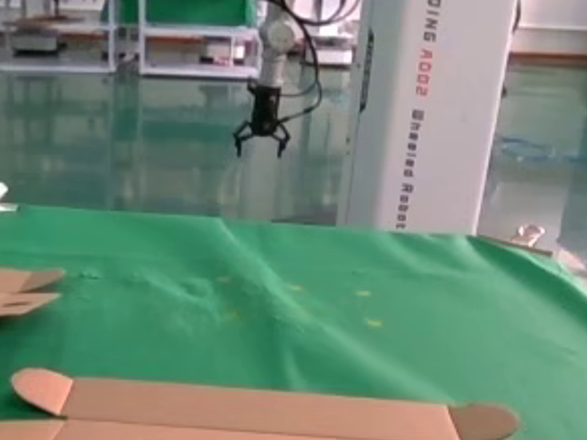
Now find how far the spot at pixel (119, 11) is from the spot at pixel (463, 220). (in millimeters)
3594 mm
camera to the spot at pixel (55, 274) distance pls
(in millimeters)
707 mm
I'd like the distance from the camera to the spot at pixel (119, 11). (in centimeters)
488.2 cm
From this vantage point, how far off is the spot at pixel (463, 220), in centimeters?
186.3 cm
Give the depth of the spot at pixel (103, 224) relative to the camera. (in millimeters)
873 mm
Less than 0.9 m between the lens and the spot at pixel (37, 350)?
Yes
